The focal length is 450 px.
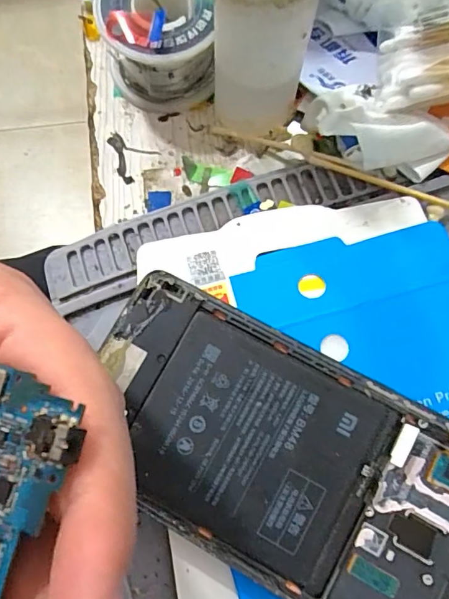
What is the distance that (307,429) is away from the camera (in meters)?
0.150

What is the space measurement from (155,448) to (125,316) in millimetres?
48

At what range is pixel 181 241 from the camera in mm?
183

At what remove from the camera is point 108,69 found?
21.4 centimetres

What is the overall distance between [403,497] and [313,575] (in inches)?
1.54

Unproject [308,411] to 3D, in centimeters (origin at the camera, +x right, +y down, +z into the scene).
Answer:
(2.9, 3.9, 15.2)

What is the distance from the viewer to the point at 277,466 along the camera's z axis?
5.79 inches

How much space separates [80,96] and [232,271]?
106.8 centimetres

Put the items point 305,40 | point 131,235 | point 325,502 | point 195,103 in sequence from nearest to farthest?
point 325,502 → point 305,40 → point 131,235 → point 195,103

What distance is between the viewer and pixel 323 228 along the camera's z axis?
184 mm

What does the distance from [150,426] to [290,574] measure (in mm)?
65

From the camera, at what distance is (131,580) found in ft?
0.493

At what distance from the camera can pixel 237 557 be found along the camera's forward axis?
0.140 m

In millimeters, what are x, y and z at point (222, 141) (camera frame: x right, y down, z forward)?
(-1, -69, 207)

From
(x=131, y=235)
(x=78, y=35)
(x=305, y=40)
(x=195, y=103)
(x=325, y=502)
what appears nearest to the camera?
(x=325, y=502)

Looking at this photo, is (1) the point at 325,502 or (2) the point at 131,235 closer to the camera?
(1) the point at 325,502

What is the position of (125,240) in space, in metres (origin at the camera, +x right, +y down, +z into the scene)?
(-0.042, -0.024, 0.190)

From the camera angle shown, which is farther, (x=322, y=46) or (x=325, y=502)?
(x=322, y=46)

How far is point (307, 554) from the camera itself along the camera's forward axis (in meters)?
0.139

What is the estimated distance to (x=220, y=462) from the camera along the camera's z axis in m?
0.147

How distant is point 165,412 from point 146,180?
0.342 ft

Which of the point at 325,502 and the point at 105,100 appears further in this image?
the point at 105,100

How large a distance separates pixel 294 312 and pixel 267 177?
0.200 ft
